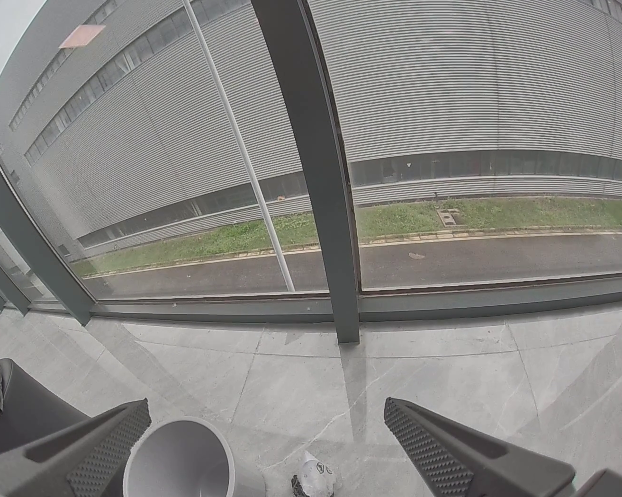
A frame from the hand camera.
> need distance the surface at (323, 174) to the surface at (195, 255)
574 mm
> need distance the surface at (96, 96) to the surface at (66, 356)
1277 mm
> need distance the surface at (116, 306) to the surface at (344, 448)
1263 mm
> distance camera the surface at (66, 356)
814 mm
